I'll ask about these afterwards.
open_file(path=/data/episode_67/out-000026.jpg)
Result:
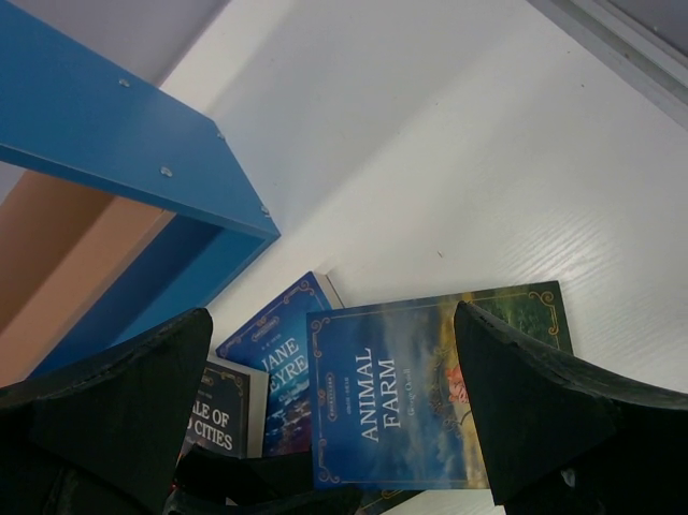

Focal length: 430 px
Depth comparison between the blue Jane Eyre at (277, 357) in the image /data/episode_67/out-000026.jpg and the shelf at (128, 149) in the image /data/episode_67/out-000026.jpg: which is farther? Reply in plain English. I'd go with the blue Jane Eyre.
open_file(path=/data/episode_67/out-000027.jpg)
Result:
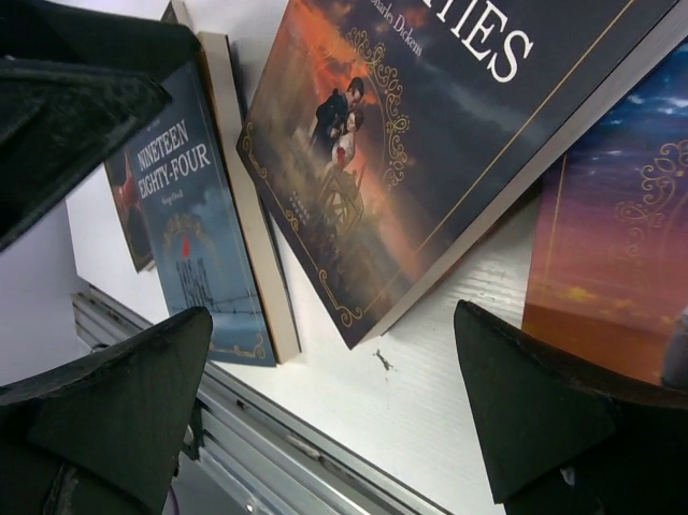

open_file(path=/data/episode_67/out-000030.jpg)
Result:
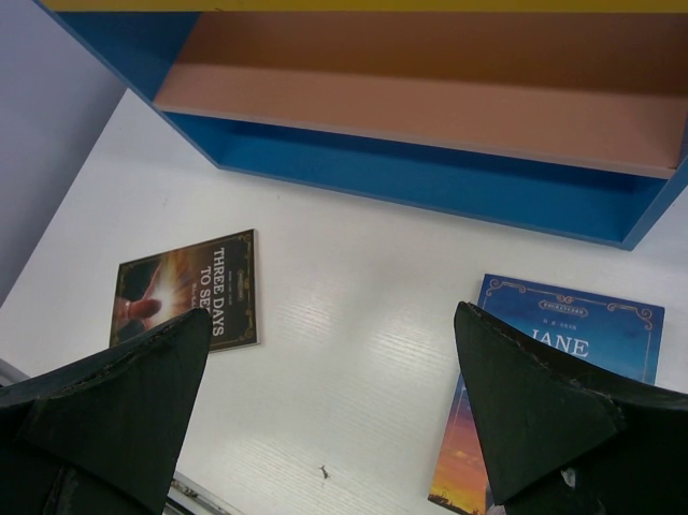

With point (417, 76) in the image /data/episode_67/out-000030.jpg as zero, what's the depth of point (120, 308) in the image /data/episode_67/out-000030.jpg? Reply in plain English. That's about 190 millimeters.
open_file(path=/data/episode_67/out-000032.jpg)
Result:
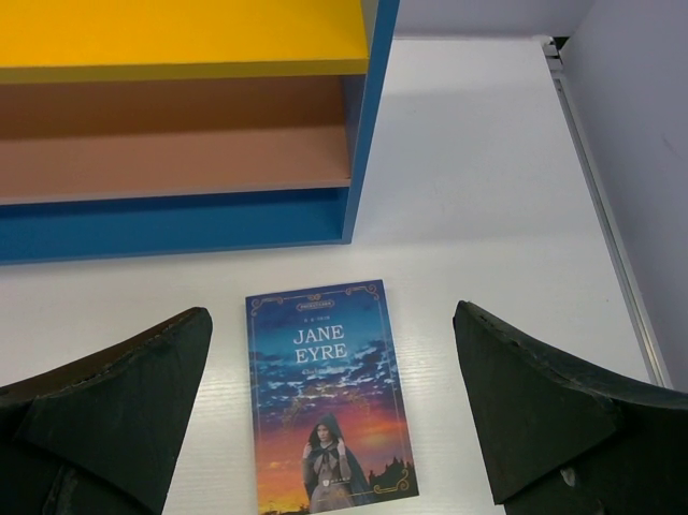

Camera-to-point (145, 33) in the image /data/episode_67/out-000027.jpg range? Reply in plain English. I'd estimate 204 millimeters.
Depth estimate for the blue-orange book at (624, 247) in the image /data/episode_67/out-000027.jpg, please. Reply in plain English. It's roughly 118 millimeters from the lens.
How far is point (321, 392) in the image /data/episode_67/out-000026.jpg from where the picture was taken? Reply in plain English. Maybe 344 millimeters.
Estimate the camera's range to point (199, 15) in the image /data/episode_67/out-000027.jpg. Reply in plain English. Roughly 288 millimeters from the viewpoint.
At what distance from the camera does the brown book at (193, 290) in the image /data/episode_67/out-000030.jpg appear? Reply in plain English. Approximately 519 millimeters.
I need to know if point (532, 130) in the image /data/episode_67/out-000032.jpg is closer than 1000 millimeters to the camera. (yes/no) Yes.
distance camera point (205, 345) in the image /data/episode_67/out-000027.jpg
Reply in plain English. It's roughly 145 millimeters from the lens.
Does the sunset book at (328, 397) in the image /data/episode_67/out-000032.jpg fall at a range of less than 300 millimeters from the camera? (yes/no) No.
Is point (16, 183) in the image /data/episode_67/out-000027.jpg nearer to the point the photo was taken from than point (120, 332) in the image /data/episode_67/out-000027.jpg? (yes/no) Yes.
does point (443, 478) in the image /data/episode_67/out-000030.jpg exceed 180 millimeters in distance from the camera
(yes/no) Yes.
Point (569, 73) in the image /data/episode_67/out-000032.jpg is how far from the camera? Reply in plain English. It's about 636 millimeters away.
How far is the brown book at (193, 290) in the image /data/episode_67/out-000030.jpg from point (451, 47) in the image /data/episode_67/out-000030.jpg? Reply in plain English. Around 386 millimeters.
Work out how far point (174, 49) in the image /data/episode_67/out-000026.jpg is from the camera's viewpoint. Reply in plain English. 591 millimeters or so.
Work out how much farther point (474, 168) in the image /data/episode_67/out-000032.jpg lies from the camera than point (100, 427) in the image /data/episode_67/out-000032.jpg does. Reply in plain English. About 461 millimeters.
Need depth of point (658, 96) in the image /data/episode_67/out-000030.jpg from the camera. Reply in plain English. 290 millimeters or so.
